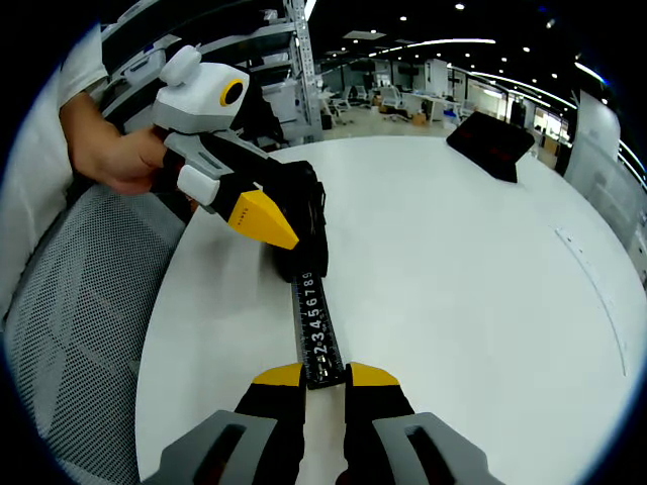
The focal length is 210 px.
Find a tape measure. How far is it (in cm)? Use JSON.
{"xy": [319, 356], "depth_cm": 11.5}
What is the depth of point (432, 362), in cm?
12.4
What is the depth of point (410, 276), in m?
0.177
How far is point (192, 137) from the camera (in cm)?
13.2
